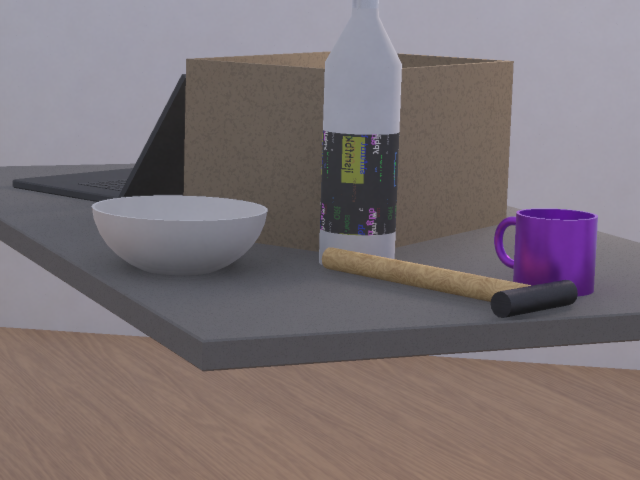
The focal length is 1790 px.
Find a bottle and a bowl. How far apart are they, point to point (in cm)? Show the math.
Bottle: pixel (361, 138), depth: about 201.4 cm
Bowl: pixel (179, 237), depth: about 191.2 cm
Gap across the image: about 22.7 cm
Depth gap = 201.4 - 191.2 = 10.2 cm
Straight-line distance = sqrt(gap across the image^2 + depth gap^2) = sqrt(22.7^2 + 10.2^2) = 24.9 cm
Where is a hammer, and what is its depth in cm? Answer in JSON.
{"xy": [456, 282], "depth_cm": 188.7}
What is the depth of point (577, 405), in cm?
470.1
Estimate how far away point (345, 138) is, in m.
2.018
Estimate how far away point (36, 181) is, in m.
2.620
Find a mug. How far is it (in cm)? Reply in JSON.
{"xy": [551, 247], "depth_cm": 190.5}
